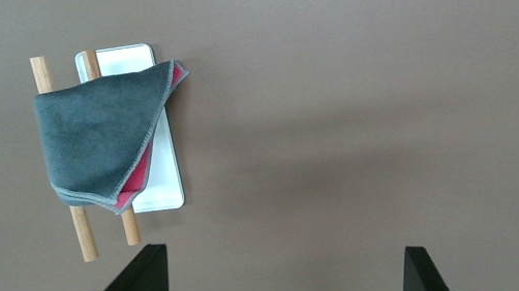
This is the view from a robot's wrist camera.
Operator: How far should you strafe to line up with the cloth located at column 97, row 134, in millimetres?
Robot: left 233
Operator: Would the gripper still be short of the cloth located at column 97, row 134 after advancing 150 millimetres in the direction it points? Answer yes or no.
Robot: yes
